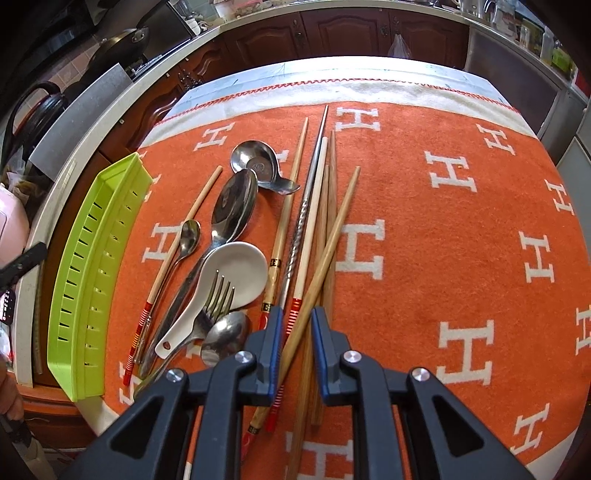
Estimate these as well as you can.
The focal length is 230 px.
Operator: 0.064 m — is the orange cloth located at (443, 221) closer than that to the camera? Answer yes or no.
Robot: no
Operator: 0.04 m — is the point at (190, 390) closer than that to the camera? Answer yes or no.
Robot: no
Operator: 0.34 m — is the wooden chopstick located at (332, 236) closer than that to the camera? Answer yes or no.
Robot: yes
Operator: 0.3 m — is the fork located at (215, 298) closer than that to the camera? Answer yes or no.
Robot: yes
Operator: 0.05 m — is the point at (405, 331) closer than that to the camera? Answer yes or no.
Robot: no
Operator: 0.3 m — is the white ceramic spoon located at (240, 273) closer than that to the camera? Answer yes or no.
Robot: yes
